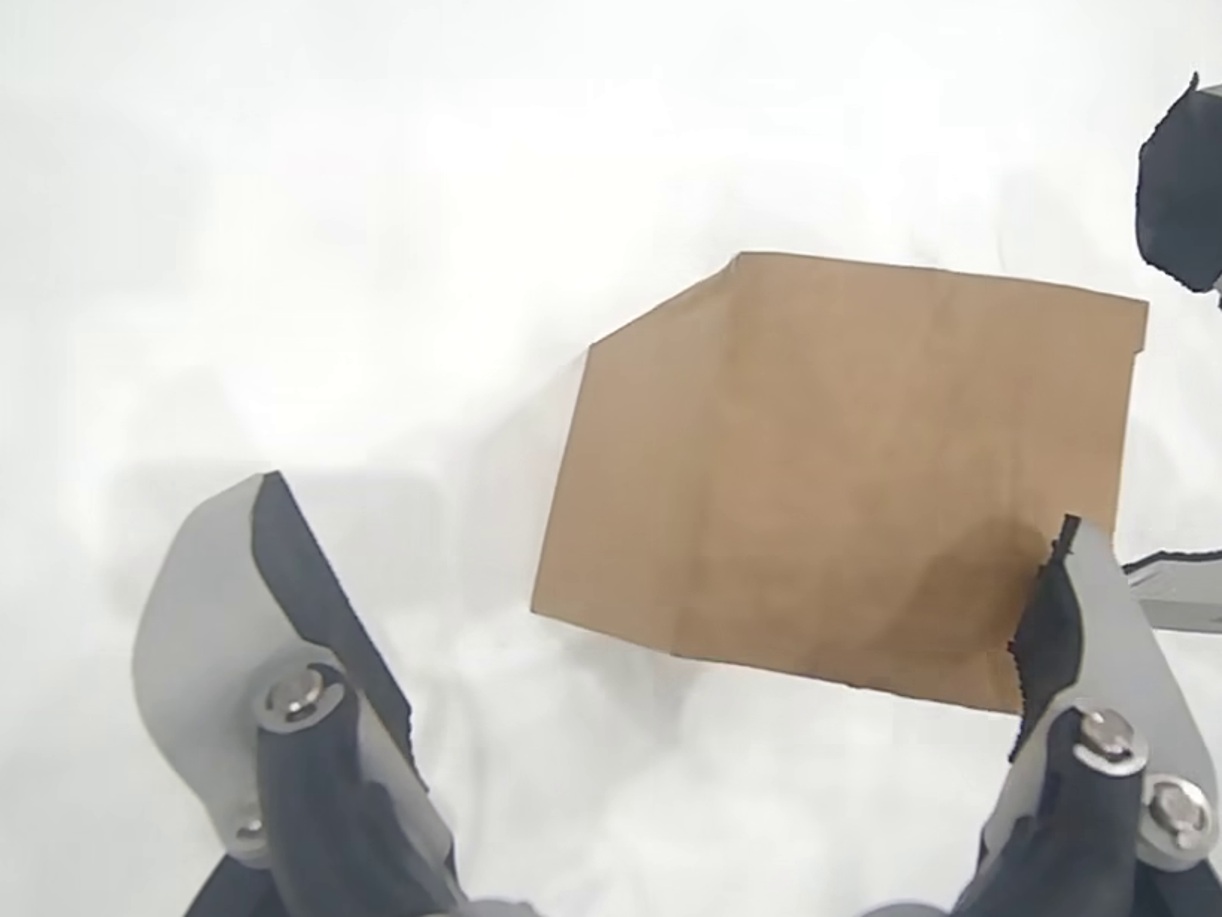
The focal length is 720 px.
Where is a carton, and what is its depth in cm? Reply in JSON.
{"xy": [838, 474], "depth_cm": 12.1}
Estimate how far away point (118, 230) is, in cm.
14.8
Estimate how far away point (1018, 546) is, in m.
0.120
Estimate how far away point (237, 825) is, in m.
0.081
